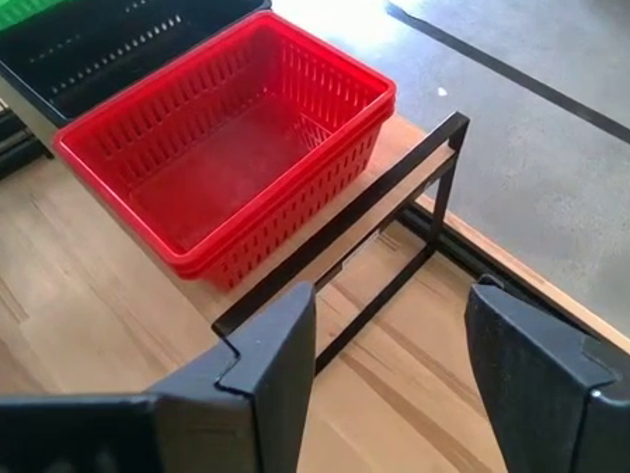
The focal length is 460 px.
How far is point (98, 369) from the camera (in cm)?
38.6
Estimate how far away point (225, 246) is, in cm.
21.2
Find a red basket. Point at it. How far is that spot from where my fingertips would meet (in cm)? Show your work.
Where the fingertips would meet: pixel (395, 297), depth ≈ 10.9 cm
Red basket: pixel (222, 149), depth ≈ 30.8 cm
Ahead = object depth - fingertip depth = 30.8 - 10.9 = 19.9 cm
Right of the fingertips ≈ -9.8 cm
Down from the fingertips ≈ -6.6 cm
Distance = √(ahead² + right² + down²) = √(19.9² + (-9.8)² + (-6.6)²) = 23.1 cm
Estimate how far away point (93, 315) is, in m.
0.41
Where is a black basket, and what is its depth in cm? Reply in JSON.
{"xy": [76, 54], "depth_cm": 33.3}
